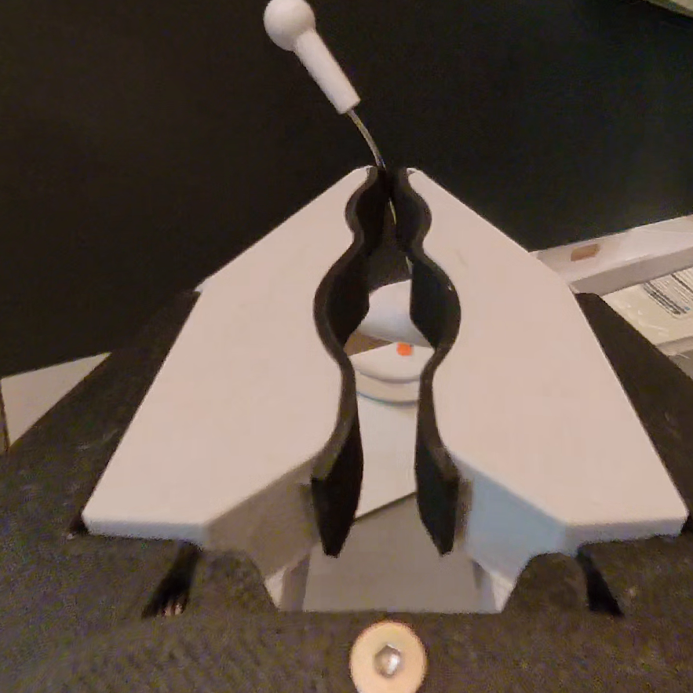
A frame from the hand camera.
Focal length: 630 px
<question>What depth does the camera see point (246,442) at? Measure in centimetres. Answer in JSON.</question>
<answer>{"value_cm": 7.7}</answer>
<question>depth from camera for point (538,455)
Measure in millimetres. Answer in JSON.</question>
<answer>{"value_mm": 73}</answer>
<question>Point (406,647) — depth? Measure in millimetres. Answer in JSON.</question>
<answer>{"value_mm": 57}</answer>
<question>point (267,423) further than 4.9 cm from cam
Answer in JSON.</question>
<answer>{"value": true}</answer>
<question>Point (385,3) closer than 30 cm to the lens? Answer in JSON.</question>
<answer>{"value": true}</answer>
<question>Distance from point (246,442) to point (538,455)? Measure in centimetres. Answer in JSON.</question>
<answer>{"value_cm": 3.3}</answer>
